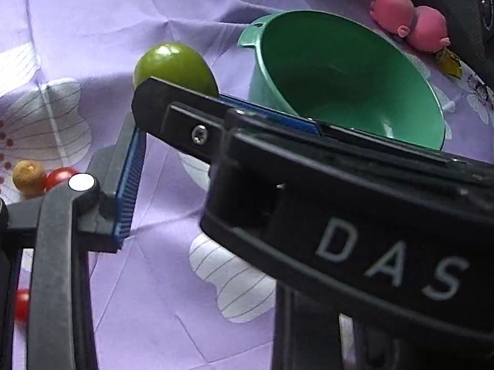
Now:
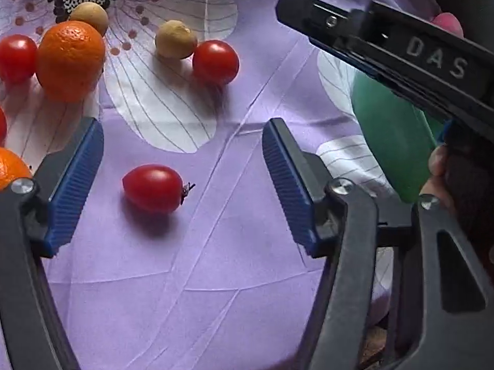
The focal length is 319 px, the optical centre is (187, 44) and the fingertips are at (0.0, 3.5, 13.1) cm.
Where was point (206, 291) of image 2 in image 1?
out of view
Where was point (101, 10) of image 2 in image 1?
out of view
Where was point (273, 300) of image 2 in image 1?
out of view
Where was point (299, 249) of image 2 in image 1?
[193, 342]
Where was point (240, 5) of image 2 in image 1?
[90, 120]
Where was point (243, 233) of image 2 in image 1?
[124, 336]
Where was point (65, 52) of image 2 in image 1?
out of view
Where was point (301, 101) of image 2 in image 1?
[174, 192]
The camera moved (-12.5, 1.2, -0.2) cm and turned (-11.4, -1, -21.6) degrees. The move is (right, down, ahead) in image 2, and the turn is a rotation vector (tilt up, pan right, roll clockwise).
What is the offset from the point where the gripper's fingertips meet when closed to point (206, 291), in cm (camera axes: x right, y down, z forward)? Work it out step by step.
Same point in image 1: out of view, so can't triangulate
Depth by eye ~ 12.8 cm
Right of the camera ~ 1.0 cm
Down from the camera ~ 12.8 cm
From the fingertips = (right, down, depth) - fingertips = (1.0, 12.8, 12.8) - (0.0, 3.5, 13.1) = (1.0, 9.3, -0.3) cm
Between the fingers? no
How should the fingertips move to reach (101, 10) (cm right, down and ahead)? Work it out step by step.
Same point in image 1: out of view, so can't triangulate
Depth by eye ~ 19.0 cm
Right of the camera ~ -5.3 cm
Down from the camera ~ -2.1 cm
From the fingertips = (right, down, depth) - fingertips = (-5.3, -2.1, 19.0) - (0.0, 3.5, 13.1) = (-5.3, -5.6, 5.9) cm
Between the fingers? no
